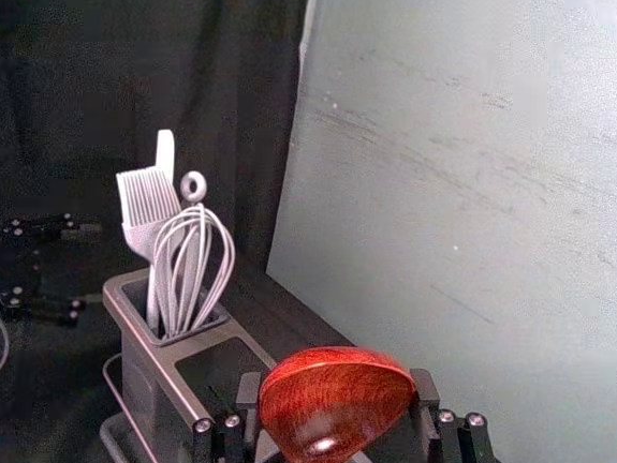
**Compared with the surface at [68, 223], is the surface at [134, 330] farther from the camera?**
no

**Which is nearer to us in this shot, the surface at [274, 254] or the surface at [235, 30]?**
the surface at [235, 30]

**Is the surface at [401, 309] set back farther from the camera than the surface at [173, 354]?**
yes

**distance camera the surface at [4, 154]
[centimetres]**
around 67.6 centimetres

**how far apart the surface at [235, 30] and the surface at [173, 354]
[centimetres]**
around 69.1 centimetres

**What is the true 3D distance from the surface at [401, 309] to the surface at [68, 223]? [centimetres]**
around 61.4 centimetres

